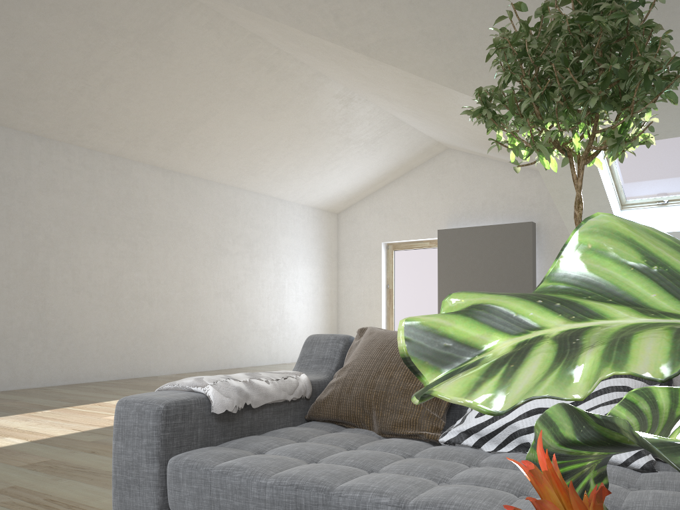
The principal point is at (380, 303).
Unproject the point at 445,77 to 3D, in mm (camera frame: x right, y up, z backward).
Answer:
(606, 2109, -5487)

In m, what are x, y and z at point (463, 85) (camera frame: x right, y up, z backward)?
(0.78, 2.05, -5.54)

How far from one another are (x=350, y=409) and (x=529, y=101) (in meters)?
1.22

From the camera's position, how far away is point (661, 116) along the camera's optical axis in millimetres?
5429

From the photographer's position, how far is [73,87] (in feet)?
19.6

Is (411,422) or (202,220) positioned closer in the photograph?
(411,422)

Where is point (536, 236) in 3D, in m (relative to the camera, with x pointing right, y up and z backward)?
(2.46, 1.06, -9.33)

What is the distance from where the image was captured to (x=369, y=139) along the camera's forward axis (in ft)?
29.4

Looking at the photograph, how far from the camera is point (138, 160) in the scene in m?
7.54

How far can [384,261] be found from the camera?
1088cm

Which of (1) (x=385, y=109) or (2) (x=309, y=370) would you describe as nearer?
(2) (x=309, y=370)

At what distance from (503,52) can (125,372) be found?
21.8 feet

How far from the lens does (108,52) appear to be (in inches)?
224

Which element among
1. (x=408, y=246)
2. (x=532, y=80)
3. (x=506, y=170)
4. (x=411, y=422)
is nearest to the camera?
(x=411, y=422)

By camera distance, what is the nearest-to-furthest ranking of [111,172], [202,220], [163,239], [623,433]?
1. [623,433]
2. [111,172]
3. [163,239]
4. [202,220]

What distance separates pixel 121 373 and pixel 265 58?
4.16 meters

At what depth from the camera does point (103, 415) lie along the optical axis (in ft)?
15.0

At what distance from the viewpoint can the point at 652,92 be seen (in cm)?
196

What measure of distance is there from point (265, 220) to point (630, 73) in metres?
8.12

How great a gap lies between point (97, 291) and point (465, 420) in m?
6.60

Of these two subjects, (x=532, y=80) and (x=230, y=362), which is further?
(x=230, y=362)

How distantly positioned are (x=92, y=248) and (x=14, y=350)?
4.80 feet

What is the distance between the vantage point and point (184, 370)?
26.7ft
